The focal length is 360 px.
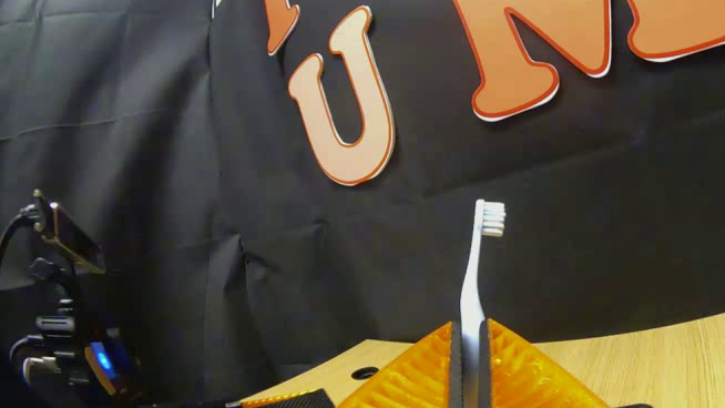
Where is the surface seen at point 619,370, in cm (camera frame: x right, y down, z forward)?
(27.5, 23.8, 29.3)

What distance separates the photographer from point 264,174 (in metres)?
0.888

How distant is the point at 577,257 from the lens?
39.2 cm

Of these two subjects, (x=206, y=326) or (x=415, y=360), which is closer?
(x=415, y=360)

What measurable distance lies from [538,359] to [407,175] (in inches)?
19.04

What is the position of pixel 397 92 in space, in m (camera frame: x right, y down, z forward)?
(0.049, -0.198, 0.536)

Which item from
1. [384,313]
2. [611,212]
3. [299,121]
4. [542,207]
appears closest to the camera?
[611,212]

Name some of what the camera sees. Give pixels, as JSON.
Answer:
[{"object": "toothbrush", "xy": [475, 283]}]

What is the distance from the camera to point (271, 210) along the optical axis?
88.7 centimetres

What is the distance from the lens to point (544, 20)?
1.062 feet

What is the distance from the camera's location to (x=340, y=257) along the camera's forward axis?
76.6 centimetres

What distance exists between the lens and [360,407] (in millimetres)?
88

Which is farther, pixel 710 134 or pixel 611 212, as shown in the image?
pixel 611 212

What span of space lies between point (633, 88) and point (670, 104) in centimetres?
4.8

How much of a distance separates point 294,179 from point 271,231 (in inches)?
6.80

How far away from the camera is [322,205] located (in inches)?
30.60

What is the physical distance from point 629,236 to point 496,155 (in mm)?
212

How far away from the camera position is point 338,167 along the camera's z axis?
27.64 inches
